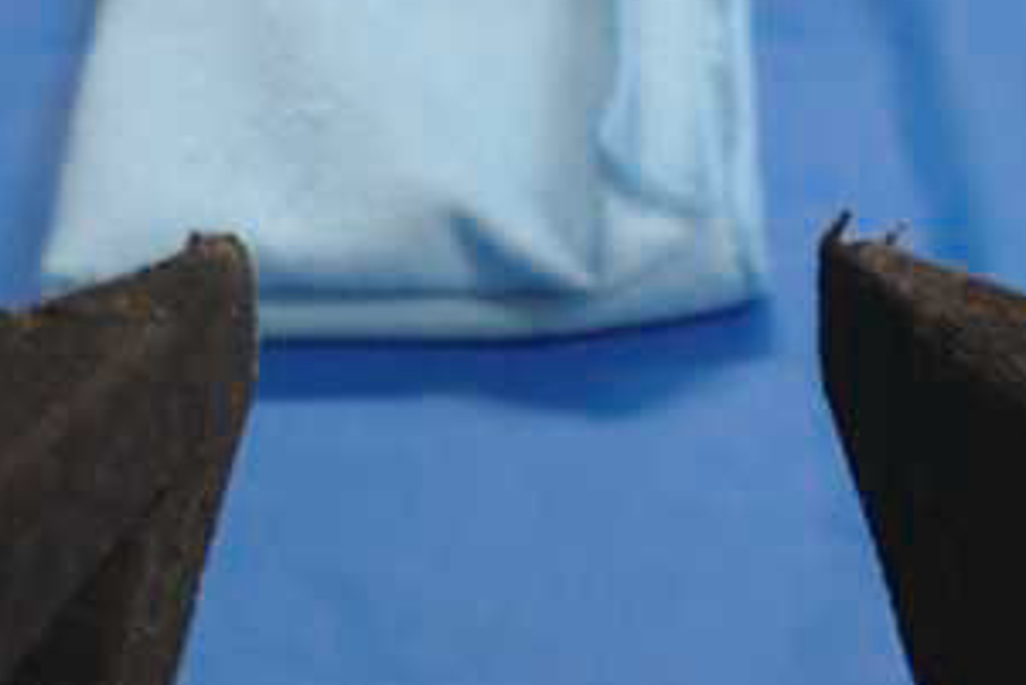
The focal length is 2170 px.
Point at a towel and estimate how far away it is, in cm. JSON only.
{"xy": [465, 114], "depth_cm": 44.8}
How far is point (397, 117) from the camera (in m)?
0.447
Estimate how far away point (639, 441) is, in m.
0.416
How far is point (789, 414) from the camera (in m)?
0.419
